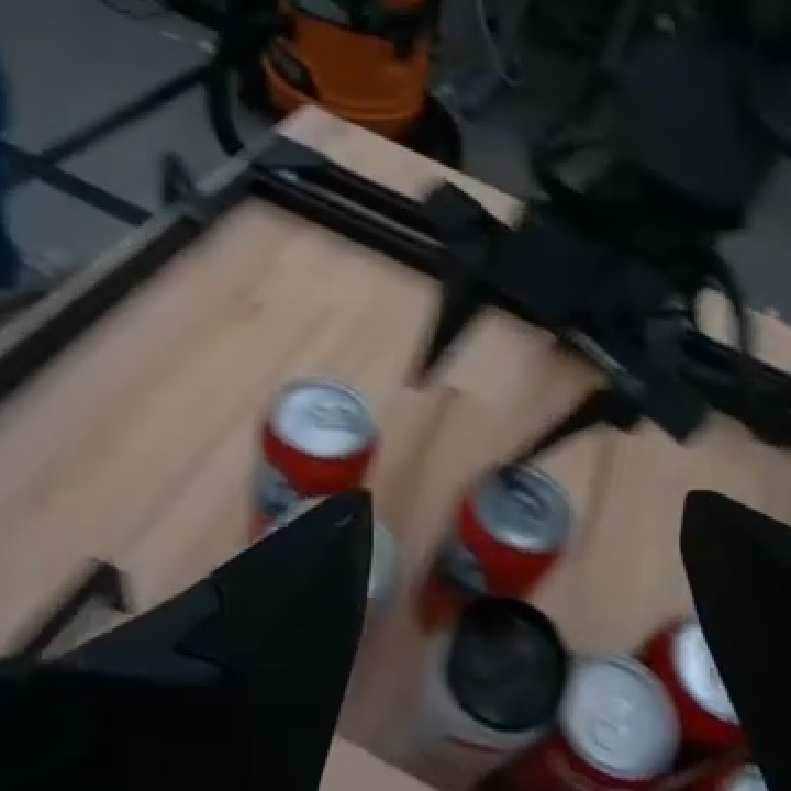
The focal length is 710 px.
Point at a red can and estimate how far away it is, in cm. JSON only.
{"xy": [504, 541], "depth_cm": 35.6}
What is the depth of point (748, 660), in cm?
8.6
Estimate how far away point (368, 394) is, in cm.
54.8
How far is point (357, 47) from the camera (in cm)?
197.4
